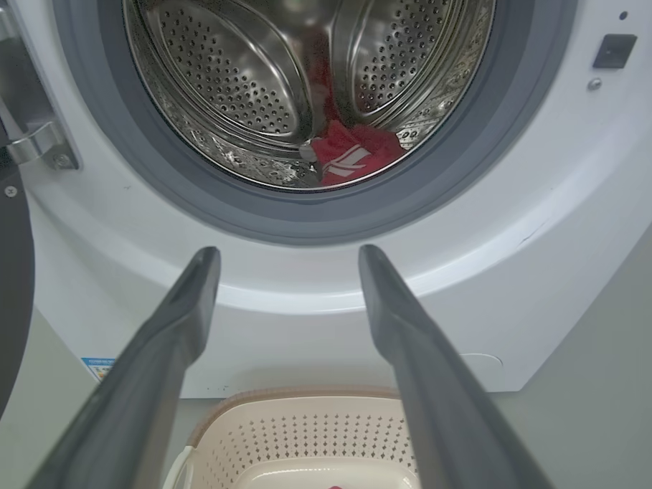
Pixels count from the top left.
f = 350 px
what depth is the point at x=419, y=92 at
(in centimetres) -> That's 63.3 cm.
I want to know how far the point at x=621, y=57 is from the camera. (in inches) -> About 9.8 in from the camera.
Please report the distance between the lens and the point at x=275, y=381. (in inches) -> I'd say 19.0 in.
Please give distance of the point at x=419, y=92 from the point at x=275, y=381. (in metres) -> Looks like 0.536 m.
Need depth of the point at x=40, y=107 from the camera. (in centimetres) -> 23.8 cm.
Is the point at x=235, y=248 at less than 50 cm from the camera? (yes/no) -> Yes.
